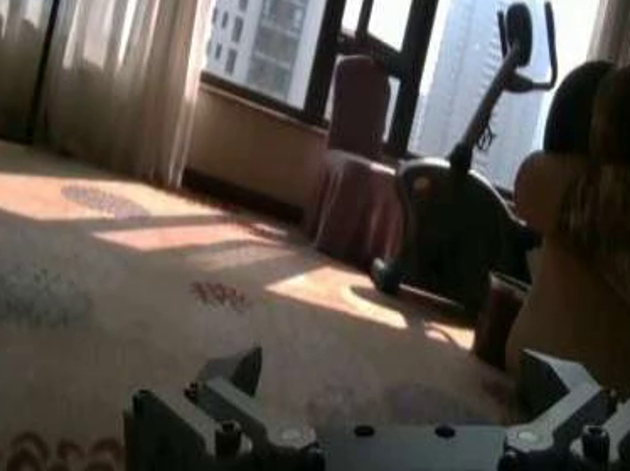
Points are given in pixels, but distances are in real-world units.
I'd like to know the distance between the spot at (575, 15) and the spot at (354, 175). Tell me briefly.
6.6 ft
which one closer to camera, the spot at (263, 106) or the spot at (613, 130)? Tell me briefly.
The spot at (613, 130).
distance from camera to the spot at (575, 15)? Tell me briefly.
Depth: 12.0 ft.
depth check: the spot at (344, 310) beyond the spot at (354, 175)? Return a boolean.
false
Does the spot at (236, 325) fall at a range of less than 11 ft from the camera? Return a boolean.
true
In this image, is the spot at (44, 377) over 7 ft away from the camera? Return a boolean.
false
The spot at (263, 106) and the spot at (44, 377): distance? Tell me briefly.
Around 7.9 ft.
